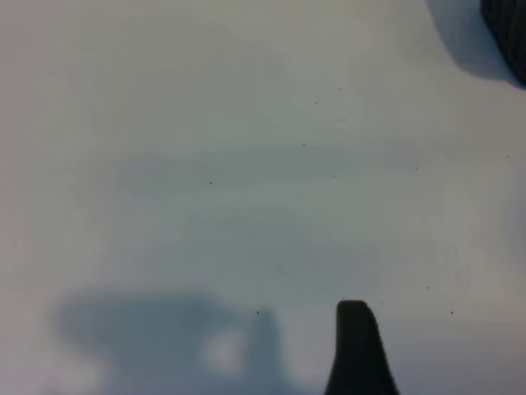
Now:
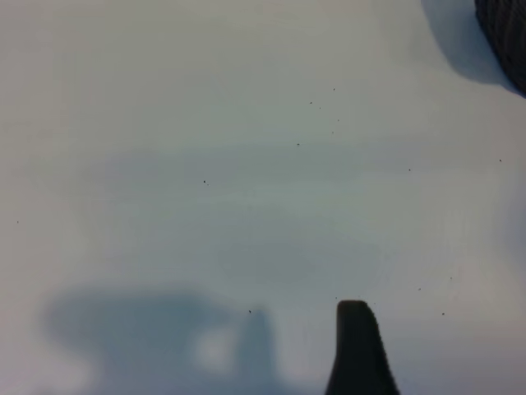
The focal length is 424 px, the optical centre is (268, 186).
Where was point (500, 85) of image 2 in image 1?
[505, 80]
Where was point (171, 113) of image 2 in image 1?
[175, 116]
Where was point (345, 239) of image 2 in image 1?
[350, 239]
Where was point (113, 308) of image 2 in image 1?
[121, 310]
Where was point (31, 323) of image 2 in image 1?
[41, 326]
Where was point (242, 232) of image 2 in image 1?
[247, 233]
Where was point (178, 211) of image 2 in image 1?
[184, 213]
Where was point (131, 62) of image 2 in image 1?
[136, 66]
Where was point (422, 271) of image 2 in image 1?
[428, 271]
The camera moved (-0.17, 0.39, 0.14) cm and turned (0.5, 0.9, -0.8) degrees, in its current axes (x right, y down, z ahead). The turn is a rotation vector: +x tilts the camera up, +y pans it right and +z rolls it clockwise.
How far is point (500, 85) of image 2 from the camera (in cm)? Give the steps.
Match in image 1: (505, 80)
Lens distortion: small
Corrected for the turn = (505, 80) rotated by (-0.5, -0.9, 0.8) degrees = (497, 88)
Disparity in x = 497 - 500 = -3 px, too small to triangulate
Depth by eye ≈ 38.2 cm
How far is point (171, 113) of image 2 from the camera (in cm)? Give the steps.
Match in image 1: (175, 116)
Lens distortion: small
Corrected for the turn = (175, 116) rotated by (-0.5, -0.9, 0.8) degrees = (169, 118)
Disparity in y = 118 - 113 = 5 px, too small to triangulate
Depth by eye ≈ 35.6 cm
